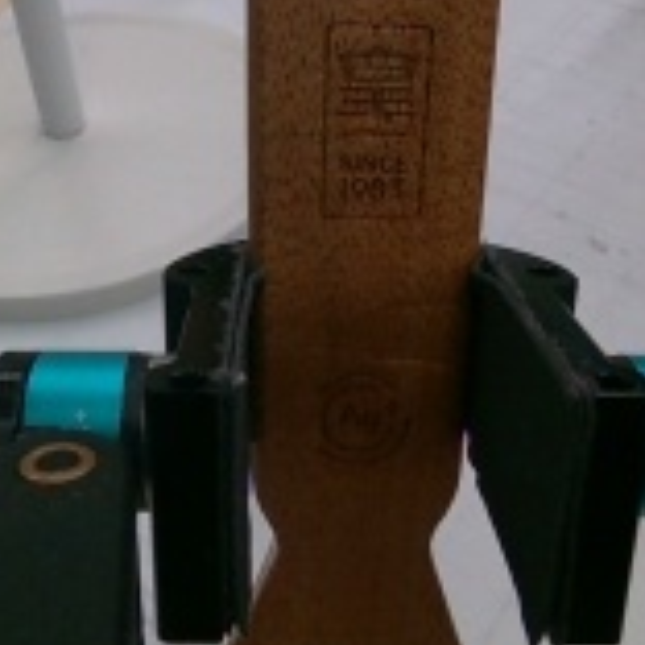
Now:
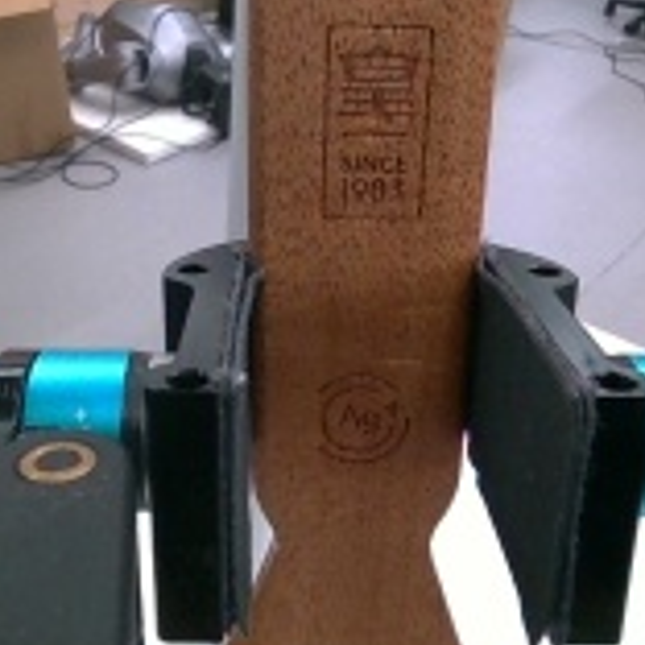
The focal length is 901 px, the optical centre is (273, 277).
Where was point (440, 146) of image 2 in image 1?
moved
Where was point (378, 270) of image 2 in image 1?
moved
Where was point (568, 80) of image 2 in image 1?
out of view
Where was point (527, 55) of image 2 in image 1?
out of view
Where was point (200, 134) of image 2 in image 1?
out of view
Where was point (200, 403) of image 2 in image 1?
on the gripper
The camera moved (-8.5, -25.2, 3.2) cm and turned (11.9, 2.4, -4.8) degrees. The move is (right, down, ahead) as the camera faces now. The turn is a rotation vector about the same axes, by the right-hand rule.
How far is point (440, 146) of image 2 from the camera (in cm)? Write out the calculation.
Same point in image 1: it moved, so can't triangulate
Estimated depth ≈ 9.4 cm
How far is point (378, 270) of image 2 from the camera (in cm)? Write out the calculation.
Same point in image 1: it moved, so can't triangulate
Estimated depth ≈ 9.7 cm
